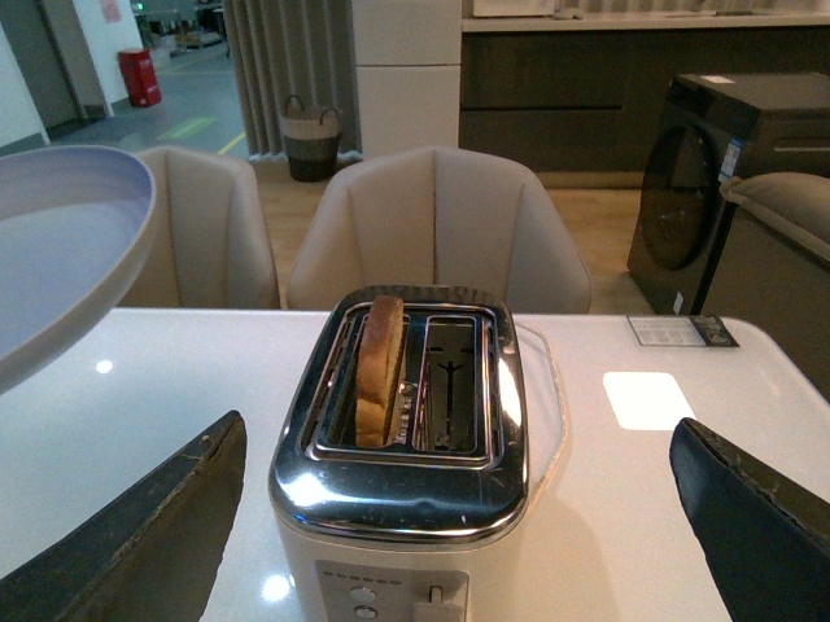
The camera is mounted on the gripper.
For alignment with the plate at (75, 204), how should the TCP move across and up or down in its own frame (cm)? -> left: 22.1, down: 2.9
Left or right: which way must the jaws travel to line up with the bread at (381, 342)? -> left
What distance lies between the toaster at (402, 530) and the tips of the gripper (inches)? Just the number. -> 6.9
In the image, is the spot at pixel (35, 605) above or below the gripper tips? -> Below.
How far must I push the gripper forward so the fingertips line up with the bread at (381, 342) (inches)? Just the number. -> 7.5
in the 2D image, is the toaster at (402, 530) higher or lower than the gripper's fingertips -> Lower.
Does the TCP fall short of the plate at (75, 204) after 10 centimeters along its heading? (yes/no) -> Yes.
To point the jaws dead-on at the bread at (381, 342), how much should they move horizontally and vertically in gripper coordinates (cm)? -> left: 2.9, down: 10.3
